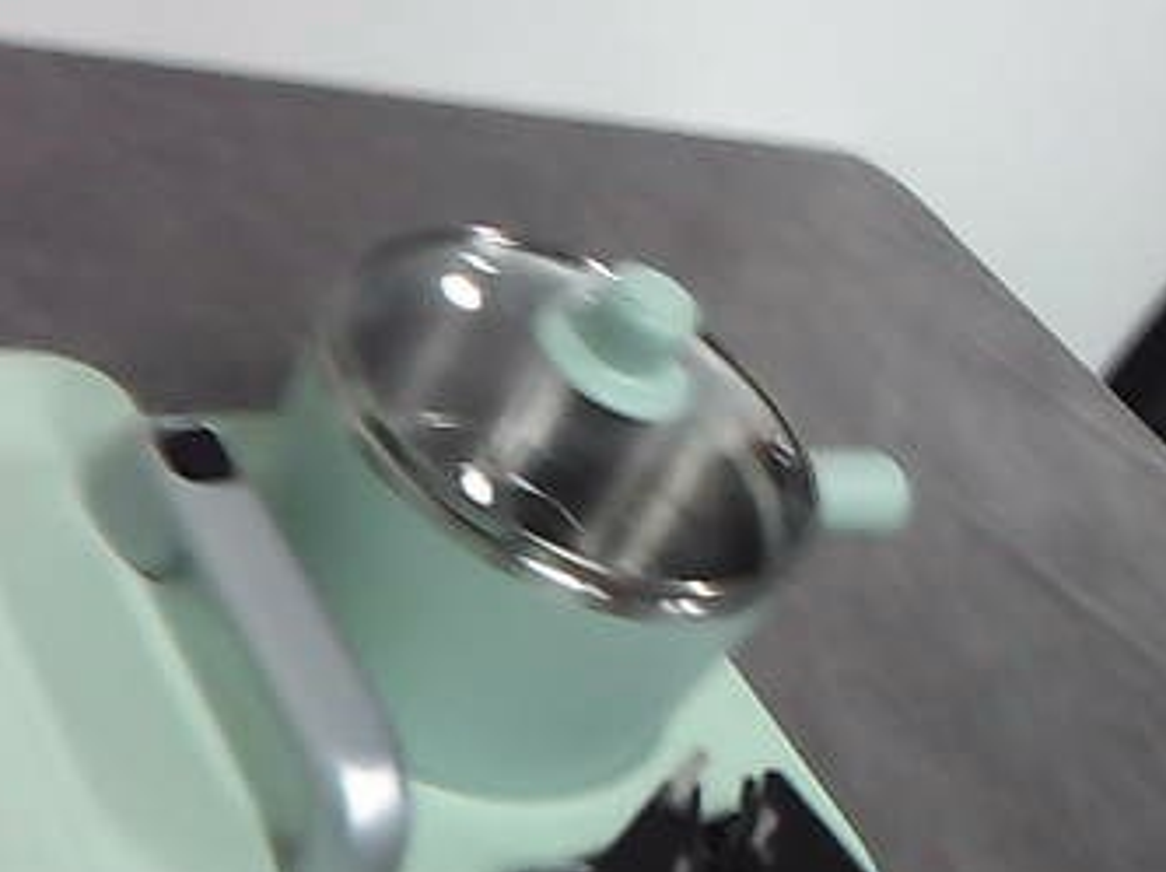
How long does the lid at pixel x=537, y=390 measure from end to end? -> Approx. 15.1 centimeters
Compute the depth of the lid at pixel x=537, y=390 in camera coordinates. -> Approx. 46.7 centimeters
